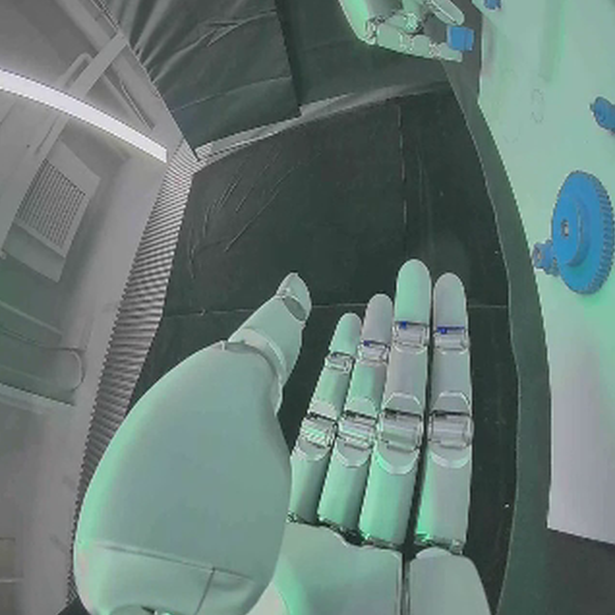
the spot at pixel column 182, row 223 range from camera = 129.7 centimeters.
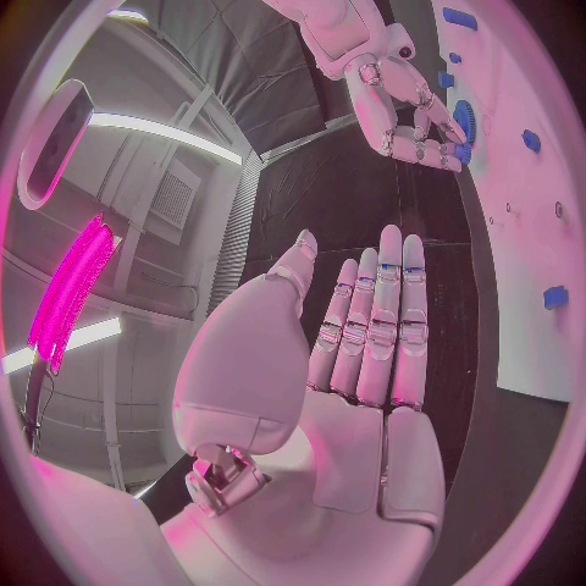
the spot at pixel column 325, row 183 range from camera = 88.5 centimeters.
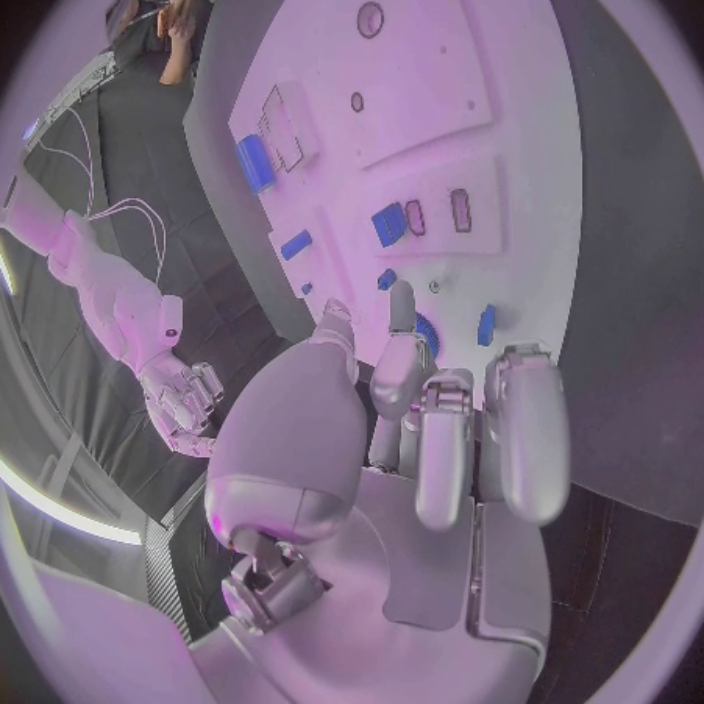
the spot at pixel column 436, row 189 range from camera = 11.9 centimeters.
